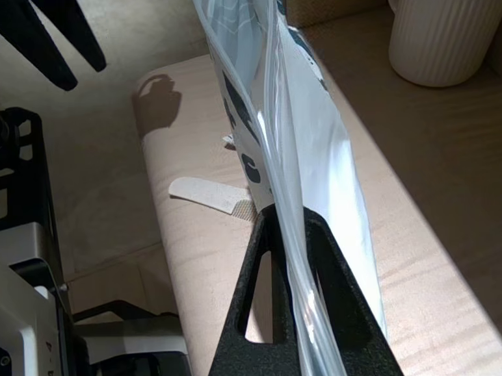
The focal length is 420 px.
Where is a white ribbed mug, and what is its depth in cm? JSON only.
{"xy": [443, 25], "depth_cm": 35.0}
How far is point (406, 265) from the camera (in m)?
0.312
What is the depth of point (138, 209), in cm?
131.6
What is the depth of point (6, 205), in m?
0.505
